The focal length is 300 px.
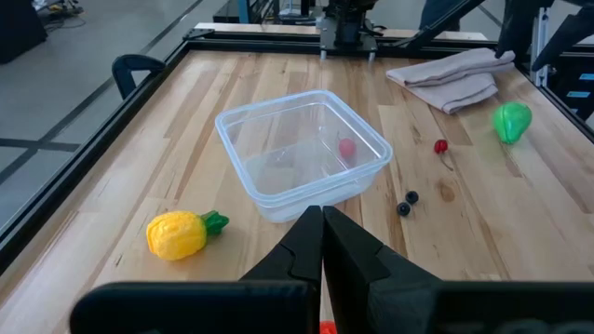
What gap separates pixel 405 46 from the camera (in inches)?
25.88

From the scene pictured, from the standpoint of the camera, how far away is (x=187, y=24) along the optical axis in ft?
11.561

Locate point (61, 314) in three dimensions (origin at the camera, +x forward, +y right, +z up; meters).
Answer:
(0.269, -0.212, -0.133)

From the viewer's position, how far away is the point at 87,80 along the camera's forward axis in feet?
8.564

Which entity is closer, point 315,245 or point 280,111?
point 315,245

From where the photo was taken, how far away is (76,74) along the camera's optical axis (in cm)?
268.5

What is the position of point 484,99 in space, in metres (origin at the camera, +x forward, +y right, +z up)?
(0.515, 0.324, 0.117)

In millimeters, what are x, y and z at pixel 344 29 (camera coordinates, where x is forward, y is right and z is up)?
(651, 104, 298)

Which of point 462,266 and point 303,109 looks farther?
point 303,109

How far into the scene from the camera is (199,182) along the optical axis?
15.32 inches

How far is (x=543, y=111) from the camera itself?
51.3 cm

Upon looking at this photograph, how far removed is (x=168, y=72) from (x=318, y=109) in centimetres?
35.4

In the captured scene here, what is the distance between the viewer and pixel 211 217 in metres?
0.319

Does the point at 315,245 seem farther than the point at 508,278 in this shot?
No

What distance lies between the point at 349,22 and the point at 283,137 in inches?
13.70

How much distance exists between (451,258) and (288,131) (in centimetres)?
27.9

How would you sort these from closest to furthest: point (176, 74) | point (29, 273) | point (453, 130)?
point (29, 273) < point (453, 130) < point (176, 74)

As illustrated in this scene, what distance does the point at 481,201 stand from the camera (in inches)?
14.41

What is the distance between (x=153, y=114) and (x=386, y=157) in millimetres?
392

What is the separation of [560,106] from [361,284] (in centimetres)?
65.1

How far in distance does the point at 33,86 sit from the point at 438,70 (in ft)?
10.469

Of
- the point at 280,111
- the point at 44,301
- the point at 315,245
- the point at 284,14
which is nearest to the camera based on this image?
the point at 315,245

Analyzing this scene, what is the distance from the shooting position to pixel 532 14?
1.938 feet
